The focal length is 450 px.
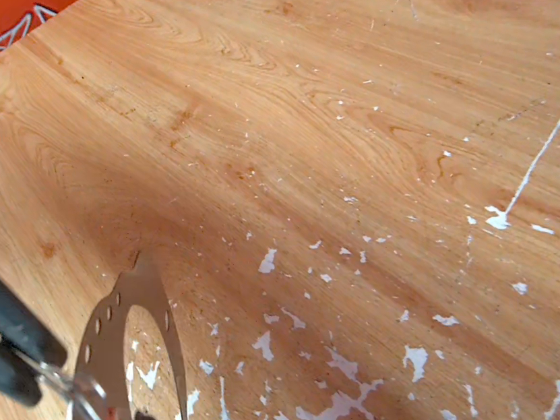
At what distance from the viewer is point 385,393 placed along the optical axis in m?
0.280

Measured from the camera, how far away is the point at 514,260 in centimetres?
32.9

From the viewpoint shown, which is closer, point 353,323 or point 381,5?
point 353,323

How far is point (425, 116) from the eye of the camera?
0.406 metres

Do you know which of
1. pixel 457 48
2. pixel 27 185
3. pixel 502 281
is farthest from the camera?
pixel 457 48

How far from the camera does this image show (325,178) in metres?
0.372

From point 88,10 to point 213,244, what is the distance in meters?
0.426

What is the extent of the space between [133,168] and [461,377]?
0.267 metres

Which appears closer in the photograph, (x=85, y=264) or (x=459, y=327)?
(x=459, y=327)

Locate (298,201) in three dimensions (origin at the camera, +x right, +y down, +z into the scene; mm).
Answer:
(9, -6, 360)

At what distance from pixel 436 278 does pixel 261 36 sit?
0.291m

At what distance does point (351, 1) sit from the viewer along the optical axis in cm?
51.3

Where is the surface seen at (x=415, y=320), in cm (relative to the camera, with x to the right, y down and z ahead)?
(7.1, 5.9, 30.6)

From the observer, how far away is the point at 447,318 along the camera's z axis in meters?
0.307

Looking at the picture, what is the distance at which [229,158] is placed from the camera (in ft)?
1.280

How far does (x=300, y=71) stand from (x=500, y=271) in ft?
0.747

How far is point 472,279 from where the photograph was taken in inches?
12.65

